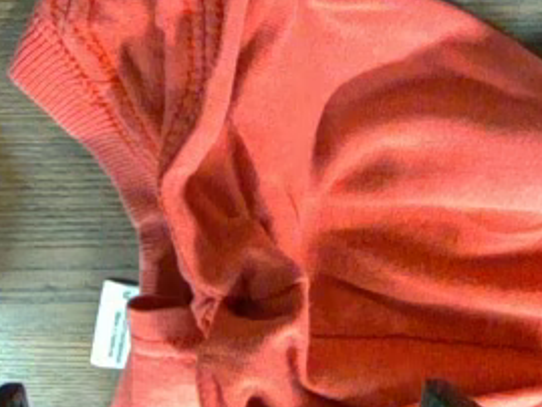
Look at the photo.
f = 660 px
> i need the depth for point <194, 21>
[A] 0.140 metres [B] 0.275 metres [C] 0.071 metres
[A]
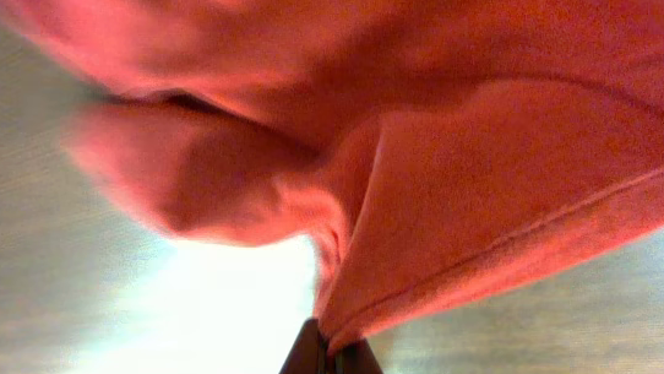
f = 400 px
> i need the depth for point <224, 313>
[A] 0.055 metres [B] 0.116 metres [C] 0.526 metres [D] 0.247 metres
[D]
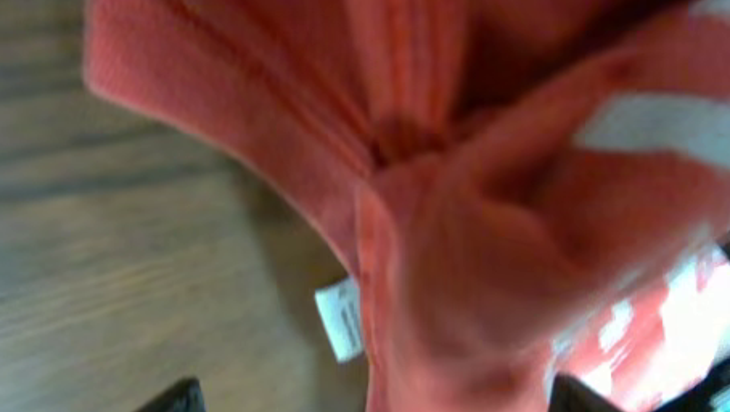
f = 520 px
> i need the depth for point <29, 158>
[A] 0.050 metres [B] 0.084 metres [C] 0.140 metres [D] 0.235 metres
[B]
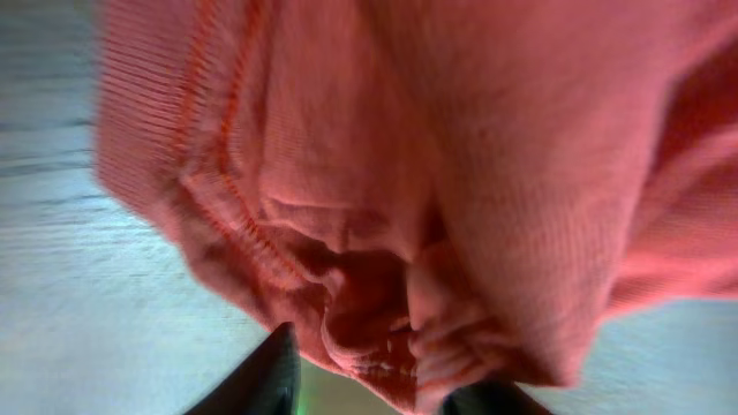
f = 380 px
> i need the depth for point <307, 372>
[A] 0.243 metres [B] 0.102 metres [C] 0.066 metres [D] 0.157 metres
[D]
